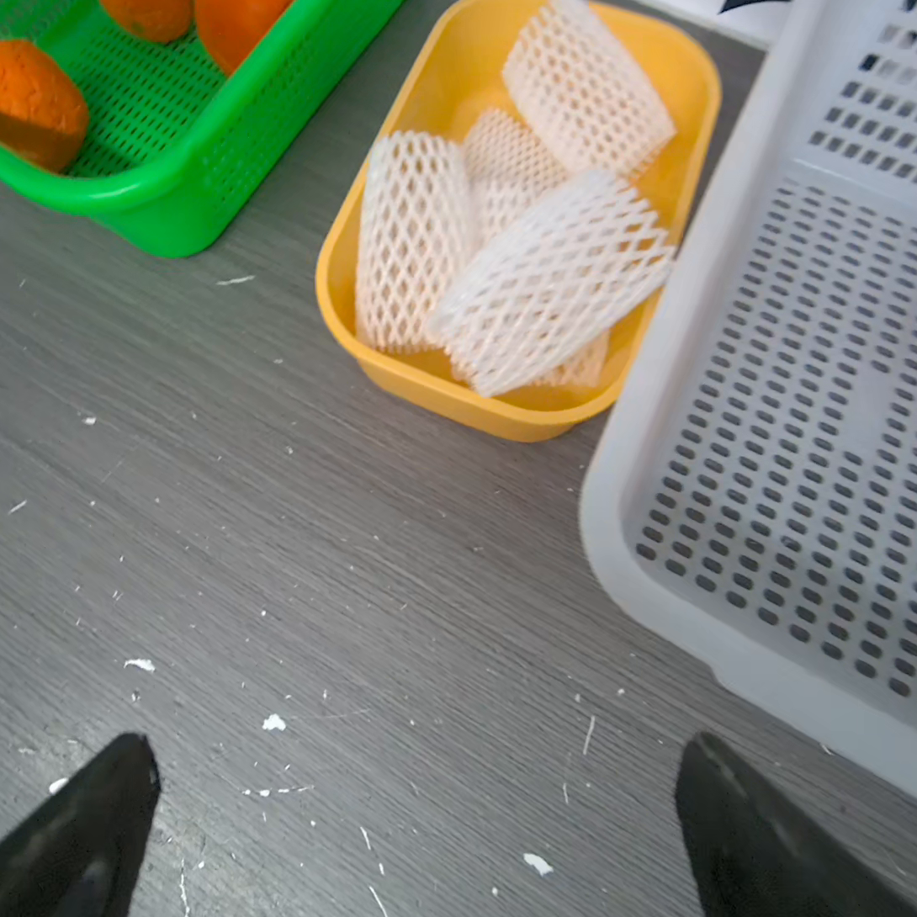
With x growing to the right, is centre_x minus the orange @ [25, 108]'s x greater than zero?
yes

In the camera image, does the orange @ [25, 108] fail to be on the gripper's right?
yes

